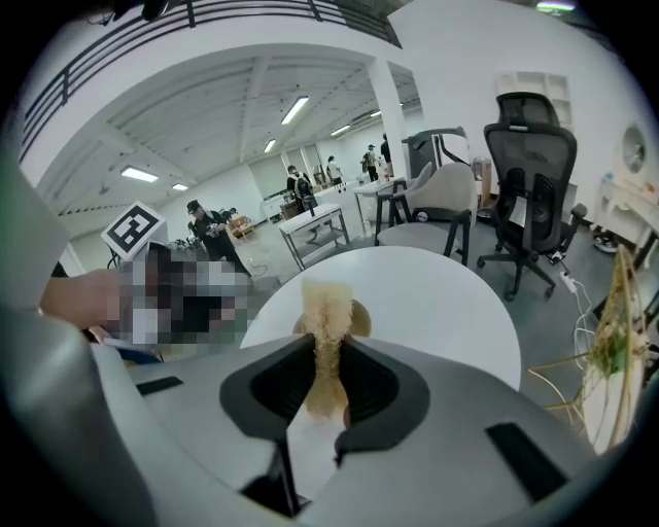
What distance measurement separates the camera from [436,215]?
1.625 meters

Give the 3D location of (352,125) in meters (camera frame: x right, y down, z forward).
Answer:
(0.735, -4.495, 4.220)

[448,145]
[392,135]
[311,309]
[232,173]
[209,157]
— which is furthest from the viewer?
[232,173]

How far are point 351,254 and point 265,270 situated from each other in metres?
2.478

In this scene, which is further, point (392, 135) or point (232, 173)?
point (232, 173)

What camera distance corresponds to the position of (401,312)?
0.248 meters

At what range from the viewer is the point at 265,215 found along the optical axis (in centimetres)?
534.5

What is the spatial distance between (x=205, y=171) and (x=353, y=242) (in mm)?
5311

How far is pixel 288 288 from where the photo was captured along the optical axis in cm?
40.5

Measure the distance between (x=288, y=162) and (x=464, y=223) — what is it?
5530 mm

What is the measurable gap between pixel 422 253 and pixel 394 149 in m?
2.410

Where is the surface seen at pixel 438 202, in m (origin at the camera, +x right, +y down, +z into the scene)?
(0.661, -0.350, 0.813)

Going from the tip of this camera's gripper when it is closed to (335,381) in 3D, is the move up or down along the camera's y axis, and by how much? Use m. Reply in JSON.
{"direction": "down", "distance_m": 0.035}

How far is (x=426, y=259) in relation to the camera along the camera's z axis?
0.319 m

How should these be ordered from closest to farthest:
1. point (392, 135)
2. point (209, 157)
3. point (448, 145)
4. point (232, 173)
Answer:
1. point (448, 145)
2. point (392, 135)
3. point (209, 157)
4. point (232, 173)

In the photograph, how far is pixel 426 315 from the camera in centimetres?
22.4

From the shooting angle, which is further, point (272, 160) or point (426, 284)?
point (272, 160)

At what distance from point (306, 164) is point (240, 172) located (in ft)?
7.447

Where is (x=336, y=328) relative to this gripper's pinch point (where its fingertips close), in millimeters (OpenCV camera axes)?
(11, -8, -12)

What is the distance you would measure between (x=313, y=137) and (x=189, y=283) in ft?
19.368

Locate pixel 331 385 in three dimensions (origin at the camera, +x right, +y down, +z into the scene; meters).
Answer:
(0.000, 0.092, 0.095)

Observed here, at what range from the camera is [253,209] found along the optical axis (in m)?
5.098

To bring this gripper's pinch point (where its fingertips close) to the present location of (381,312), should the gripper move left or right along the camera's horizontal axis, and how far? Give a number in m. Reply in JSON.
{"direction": "right", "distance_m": 0.098}

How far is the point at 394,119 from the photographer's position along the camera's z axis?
165.6 cm

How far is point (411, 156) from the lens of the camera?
57.55 inches

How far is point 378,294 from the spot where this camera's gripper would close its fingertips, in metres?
0.216

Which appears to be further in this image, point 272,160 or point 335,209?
point 272,160
